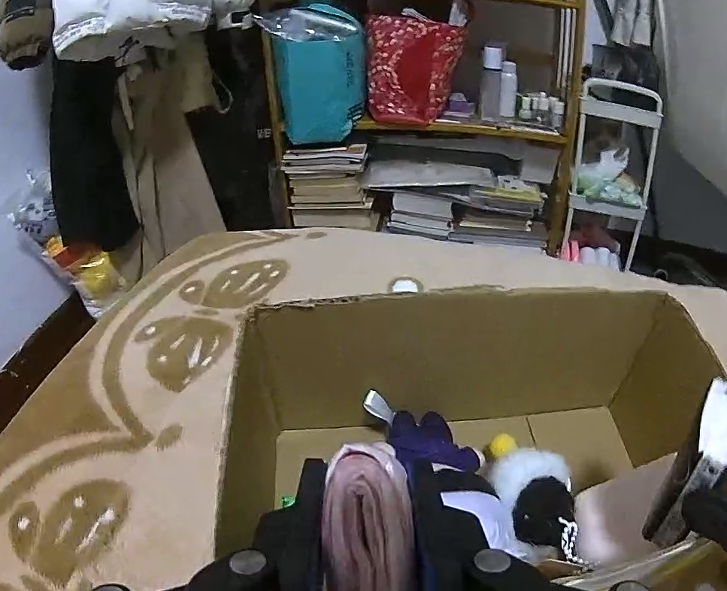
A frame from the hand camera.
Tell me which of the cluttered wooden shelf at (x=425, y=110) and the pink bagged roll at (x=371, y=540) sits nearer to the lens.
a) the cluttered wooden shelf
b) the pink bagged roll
b
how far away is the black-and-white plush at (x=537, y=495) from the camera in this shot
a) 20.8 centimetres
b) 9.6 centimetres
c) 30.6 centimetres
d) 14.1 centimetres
a
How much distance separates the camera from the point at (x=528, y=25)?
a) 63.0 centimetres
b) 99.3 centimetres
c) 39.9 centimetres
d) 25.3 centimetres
b
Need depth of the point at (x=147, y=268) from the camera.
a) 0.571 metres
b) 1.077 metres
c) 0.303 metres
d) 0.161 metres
b
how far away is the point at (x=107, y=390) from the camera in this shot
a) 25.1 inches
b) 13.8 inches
b
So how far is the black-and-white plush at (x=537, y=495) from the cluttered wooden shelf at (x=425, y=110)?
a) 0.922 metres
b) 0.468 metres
a
